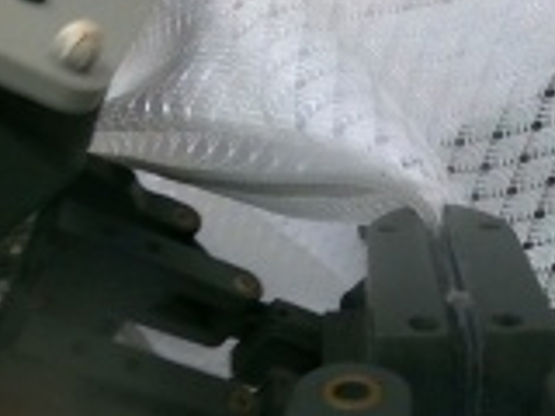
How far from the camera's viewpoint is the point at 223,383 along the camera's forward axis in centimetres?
14.8

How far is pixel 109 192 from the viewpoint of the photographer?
17.7 cm

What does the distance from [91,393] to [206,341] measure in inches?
2.71

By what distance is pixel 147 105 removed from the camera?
0.169 m

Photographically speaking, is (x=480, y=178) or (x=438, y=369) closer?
(x=438, y=369)

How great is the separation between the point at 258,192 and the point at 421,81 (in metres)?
0.046

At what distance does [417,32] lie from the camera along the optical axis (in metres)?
0.176

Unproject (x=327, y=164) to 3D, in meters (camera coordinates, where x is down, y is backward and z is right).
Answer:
(-0.009, -0.155, 0.011)

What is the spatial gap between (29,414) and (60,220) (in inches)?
2.47

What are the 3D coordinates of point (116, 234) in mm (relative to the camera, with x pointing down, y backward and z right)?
(6, -171, -35)

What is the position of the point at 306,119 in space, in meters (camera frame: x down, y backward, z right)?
(-0.018, -0.157, 0.007)

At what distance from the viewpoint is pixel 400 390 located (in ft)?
0.288

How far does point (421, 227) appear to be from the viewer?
12.9cm

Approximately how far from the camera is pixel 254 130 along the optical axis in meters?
0.161

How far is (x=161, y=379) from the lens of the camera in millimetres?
132

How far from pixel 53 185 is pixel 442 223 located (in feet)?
0.226

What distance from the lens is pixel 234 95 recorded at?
0.164 meters

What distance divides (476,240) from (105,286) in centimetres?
8.7
